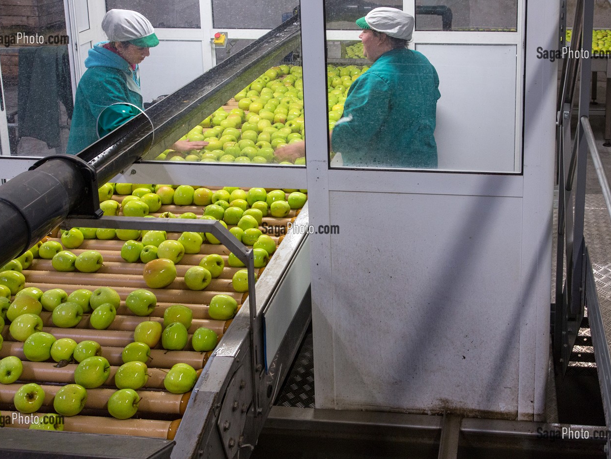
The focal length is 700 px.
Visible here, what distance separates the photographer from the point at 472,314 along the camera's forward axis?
263 cm

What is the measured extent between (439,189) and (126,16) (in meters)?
1.32

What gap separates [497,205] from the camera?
2.46m

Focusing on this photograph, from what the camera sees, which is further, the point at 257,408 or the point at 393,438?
the point at 393,438

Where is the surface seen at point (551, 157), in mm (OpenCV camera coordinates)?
(827, -241, 2354)

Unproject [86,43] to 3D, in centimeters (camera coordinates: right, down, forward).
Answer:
(-86, -73, 273)

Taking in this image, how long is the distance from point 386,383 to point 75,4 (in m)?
1.92

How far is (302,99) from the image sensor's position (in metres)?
2.64

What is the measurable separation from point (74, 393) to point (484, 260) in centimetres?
147

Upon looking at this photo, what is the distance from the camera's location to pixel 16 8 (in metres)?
2.69

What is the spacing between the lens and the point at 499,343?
265 centimetres

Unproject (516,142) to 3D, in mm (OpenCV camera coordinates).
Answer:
(718, -295, 2381)

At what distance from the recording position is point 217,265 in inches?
98.9

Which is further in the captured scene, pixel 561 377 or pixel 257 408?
pixel 561 377

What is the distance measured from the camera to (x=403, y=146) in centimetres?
249

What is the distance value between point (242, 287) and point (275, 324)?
170mm

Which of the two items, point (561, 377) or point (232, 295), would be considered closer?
point (232, 295)

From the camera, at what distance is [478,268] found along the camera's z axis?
2564mm

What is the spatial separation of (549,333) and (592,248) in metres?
1.63

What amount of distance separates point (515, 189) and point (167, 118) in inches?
48.8

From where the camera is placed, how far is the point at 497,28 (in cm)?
231
